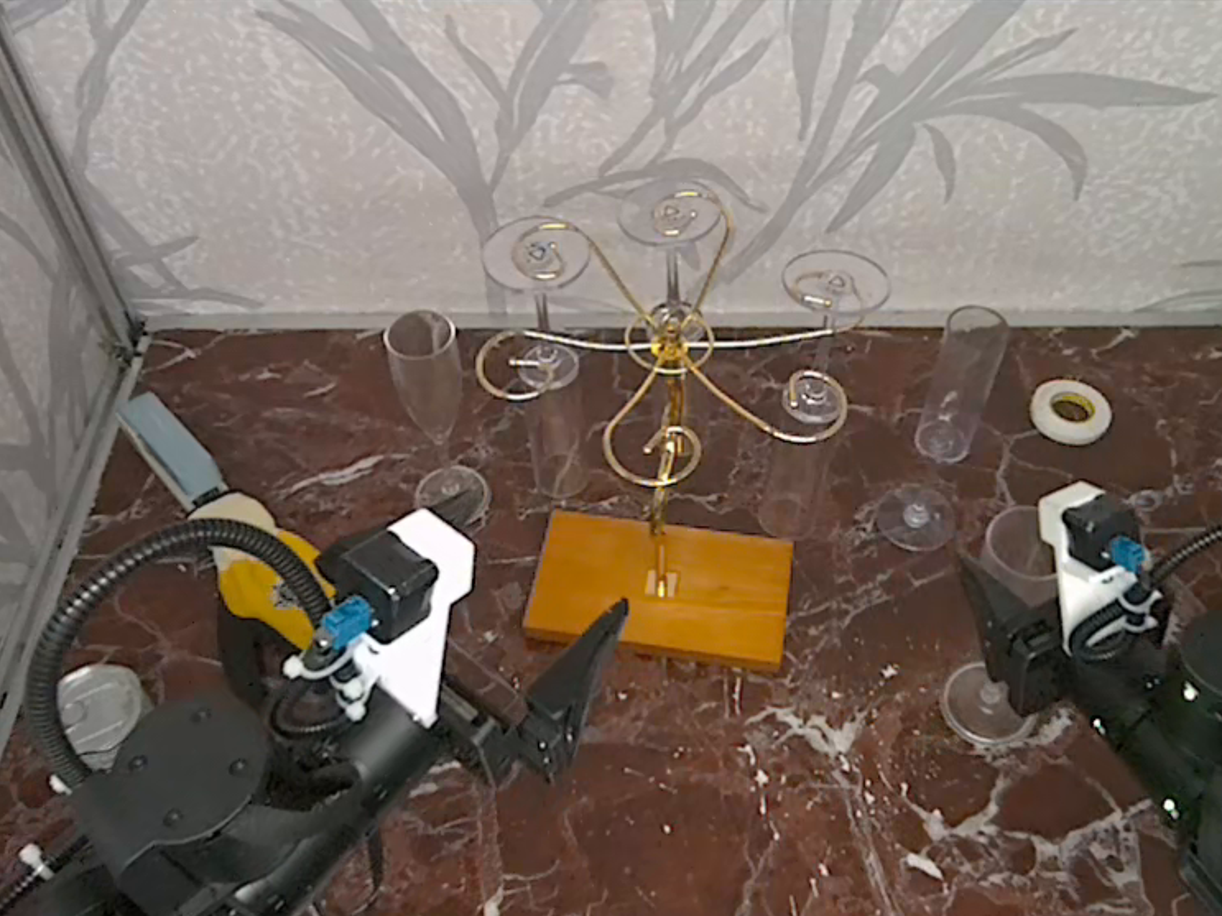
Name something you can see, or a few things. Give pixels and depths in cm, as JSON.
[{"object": "back-right clear wine glass", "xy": [836, 286], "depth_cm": 80.2}, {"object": "front-centre clear wine glass", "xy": [971, 339], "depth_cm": 91.5}, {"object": "front-left clear wine glass", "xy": [425, 346], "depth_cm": 94.2}, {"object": "back-left clear wine glass", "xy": [538, 257], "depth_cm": 80.1}, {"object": "white tape roll", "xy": [1066, 411], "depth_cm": 115.9}, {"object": "back-centre clear wine glass", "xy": [681, 219], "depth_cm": 82.6}]
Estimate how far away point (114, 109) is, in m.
1.082
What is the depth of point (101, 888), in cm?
48.9
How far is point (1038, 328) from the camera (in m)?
1.246
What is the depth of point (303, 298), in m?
1.259
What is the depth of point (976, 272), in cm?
124.9
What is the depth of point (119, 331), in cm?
124.8
